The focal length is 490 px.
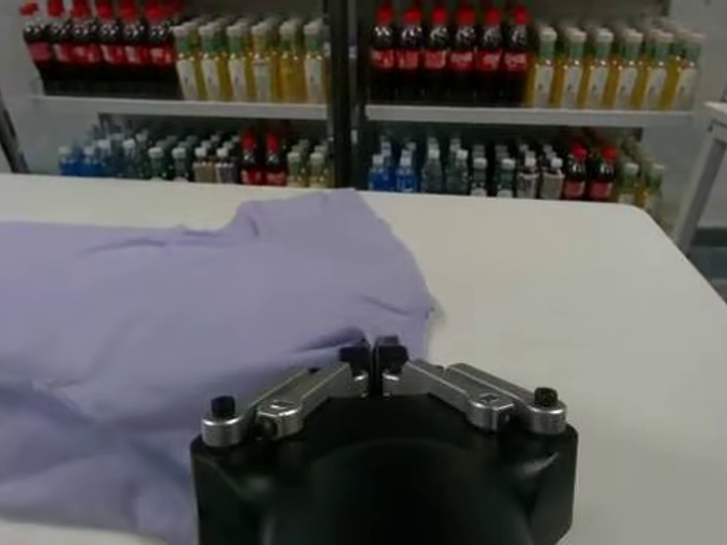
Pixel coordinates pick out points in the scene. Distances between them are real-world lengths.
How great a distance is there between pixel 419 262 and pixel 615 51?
44.25 inches

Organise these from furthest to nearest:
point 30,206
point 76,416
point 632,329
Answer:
1. point 30,206
2. point 632,329
3. point 76,416

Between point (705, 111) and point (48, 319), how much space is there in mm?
1361

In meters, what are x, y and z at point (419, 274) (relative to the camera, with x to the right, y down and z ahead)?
(0.056, 0.002, 0.482)

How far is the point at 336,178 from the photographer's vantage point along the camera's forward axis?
4.587 ft

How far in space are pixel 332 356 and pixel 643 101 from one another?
4.278 feet

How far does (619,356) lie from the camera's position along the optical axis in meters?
0.377

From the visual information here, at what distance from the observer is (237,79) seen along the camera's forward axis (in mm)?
1393

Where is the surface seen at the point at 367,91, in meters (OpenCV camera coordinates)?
(0.014, -0.497, 1.351)

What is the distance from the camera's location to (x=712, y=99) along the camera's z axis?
120.5cm

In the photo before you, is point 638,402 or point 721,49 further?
point 721,49

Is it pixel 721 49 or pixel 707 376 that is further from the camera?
pixel 721 49

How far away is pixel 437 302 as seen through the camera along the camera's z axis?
0.440 m

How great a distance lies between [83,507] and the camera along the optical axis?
0.276 meters

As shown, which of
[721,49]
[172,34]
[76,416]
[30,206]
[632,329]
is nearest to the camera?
[76,416]

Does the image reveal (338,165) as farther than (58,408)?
Yes

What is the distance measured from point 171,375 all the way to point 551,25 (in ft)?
4.604

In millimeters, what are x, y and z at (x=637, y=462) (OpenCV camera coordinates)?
(170, 118, 294)

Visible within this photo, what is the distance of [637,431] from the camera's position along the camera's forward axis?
314 mm

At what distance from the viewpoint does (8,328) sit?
41.7 cm

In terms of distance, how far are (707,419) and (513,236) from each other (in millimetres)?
276

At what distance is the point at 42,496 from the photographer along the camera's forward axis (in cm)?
28.3

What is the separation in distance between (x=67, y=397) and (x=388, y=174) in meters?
1.210
